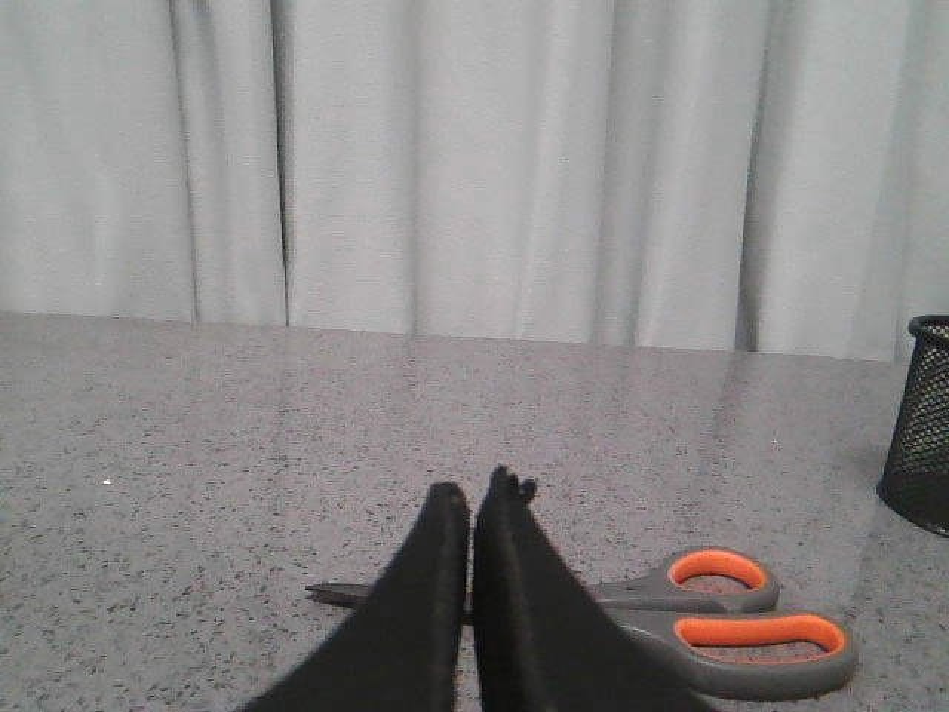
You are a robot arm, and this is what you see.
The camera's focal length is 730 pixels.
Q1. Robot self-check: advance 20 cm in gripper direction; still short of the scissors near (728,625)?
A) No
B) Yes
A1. A

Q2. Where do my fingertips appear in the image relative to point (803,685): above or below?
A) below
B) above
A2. B

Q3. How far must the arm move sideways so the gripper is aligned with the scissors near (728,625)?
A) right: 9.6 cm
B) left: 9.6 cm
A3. A

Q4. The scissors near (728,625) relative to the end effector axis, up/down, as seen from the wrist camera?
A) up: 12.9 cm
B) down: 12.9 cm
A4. B

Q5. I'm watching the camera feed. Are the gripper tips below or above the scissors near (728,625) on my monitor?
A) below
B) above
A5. B

